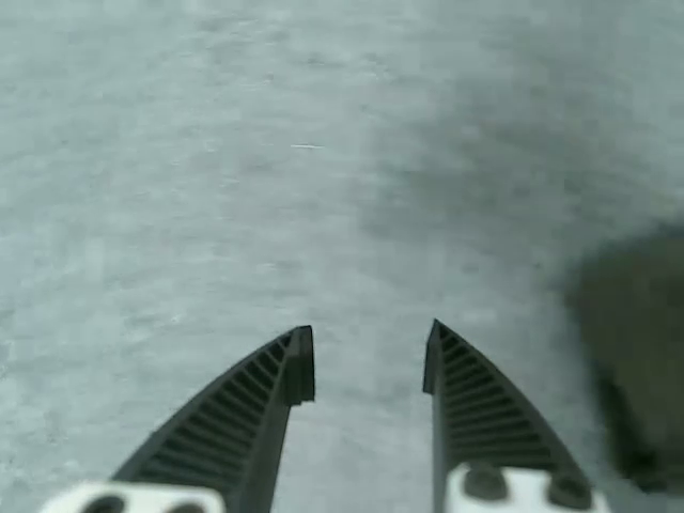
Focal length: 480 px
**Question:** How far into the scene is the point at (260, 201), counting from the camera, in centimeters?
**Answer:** Approx. 22.9 centimeters

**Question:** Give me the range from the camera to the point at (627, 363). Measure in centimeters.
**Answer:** Approx. 20.8 centimeters

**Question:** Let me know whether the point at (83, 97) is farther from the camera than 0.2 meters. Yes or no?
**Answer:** Yes

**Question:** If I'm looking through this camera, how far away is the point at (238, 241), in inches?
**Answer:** Approx. 9.1 inches

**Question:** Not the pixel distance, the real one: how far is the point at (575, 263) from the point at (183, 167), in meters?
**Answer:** Approx. 0.186 meters

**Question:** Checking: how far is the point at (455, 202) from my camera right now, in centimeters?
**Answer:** Approx. 21.7 centimeters

